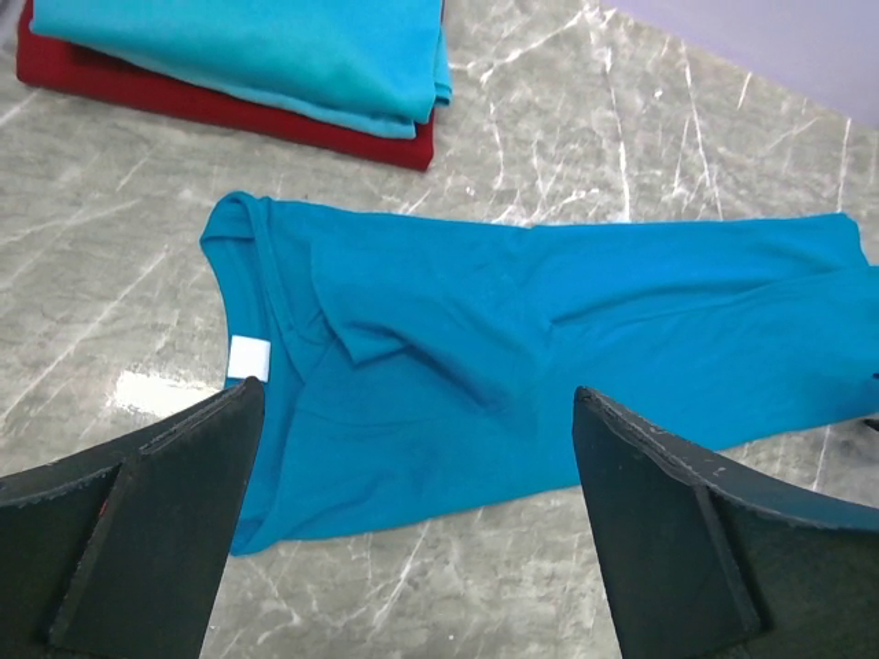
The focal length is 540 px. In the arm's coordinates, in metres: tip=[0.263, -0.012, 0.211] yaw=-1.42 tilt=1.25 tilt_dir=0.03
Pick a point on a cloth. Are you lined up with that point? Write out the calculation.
Cloth: at (434, 343)
Spot straight below the gripper: (321, 464)
Gap right in the image ~ 0.068 m
Gap up in the image ~ 0.083 m
Image right, in the arm's axes = (cos(yaw), sin(yaw)) = (cos(-1.42), sin(-1.42)) = (0.150, -0.989)
Image up, in the arm's axes = (-sin(yaw), cos(yaw)) = (0.989, 0.150)
Move = gap right * image right + gap up * image up = 0.068 * (0.150, -0.989) + 0.083 * (0.989, 0.150) = (0.092, -0.055) m
New position = tip + move = (0.263, -0.012) + (0.092, -0.055) = (0.355, -0.067) m
Distance to move = sqrt(0.092**2 + (-0.055)**2) = 0.107 m
Lined up (within 0.02 m)? 0.107 >= 0.02, so no
